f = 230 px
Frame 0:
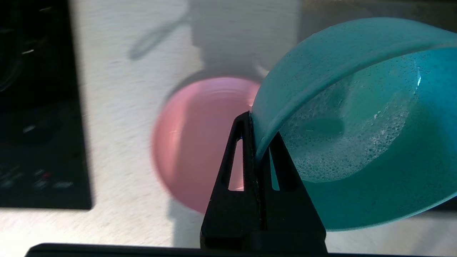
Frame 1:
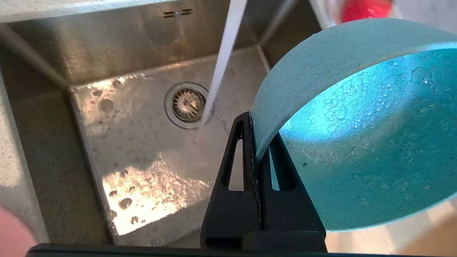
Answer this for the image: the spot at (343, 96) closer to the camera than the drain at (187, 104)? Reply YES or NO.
YES
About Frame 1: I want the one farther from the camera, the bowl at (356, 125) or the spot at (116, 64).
the spot at (116, 64)
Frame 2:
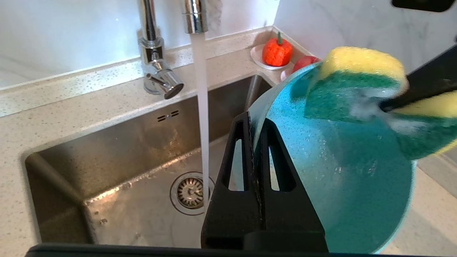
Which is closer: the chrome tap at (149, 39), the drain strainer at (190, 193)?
the chrome tap
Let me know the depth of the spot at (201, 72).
roughly 24.9 cm
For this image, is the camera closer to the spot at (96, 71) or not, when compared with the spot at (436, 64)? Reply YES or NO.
NO
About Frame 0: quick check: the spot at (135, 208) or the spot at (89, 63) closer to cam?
the spot at (89, 63)
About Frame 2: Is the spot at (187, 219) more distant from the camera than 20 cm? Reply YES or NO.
YES
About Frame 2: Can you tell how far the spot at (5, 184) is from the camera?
roughly 32.6 cm
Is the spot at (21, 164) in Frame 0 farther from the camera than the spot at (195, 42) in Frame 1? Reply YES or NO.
NO
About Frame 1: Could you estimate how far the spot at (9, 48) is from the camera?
roughly 30.8 cm
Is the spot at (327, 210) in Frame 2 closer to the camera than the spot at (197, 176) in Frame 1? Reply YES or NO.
YES
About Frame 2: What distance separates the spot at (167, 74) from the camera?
roughly 39.5 cm
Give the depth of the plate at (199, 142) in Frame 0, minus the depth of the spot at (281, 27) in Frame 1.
-18.7 cm
